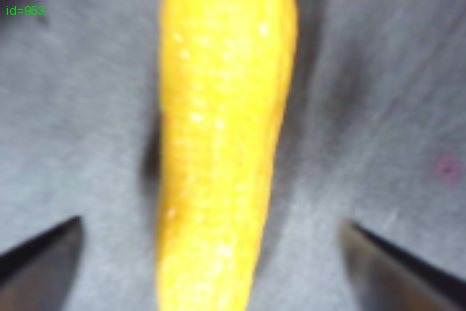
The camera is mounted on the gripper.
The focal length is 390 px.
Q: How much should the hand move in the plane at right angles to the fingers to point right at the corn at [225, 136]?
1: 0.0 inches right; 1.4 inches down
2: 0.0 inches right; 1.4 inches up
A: 2
